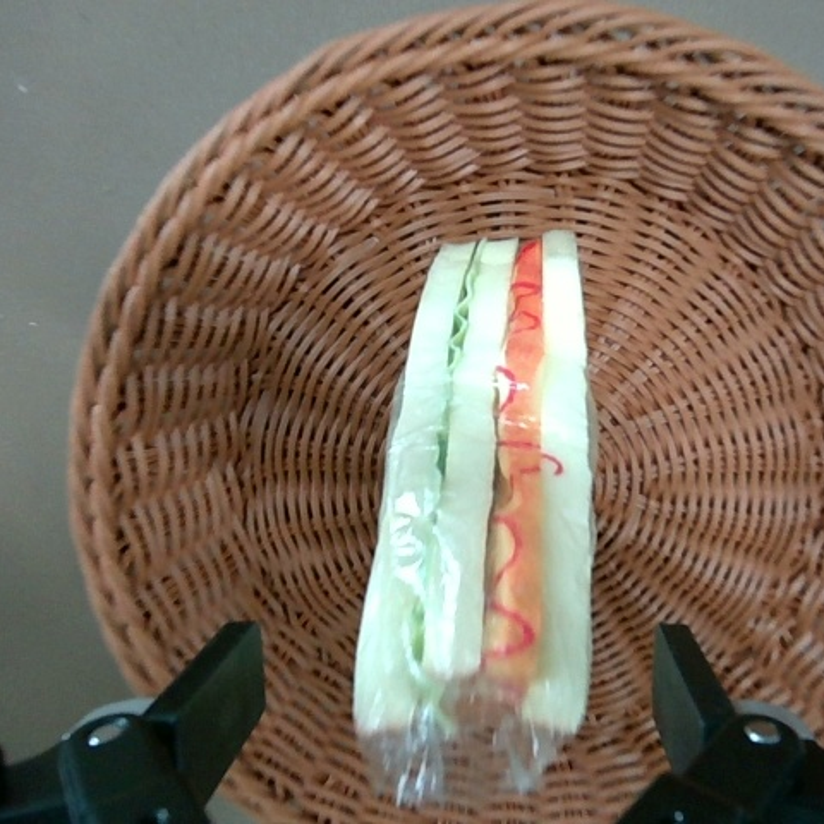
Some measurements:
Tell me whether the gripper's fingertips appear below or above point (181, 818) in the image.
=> above
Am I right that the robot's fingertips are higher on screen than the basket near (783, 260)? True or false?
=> false
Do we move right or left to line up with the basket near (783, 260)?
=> right
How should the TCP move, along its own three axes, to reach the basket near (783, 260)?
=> 10.5 cm to the right, then 9.5 cm up, then 7.9 cm forward
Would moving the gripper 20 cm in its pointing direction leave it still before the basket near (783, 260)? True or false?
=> false
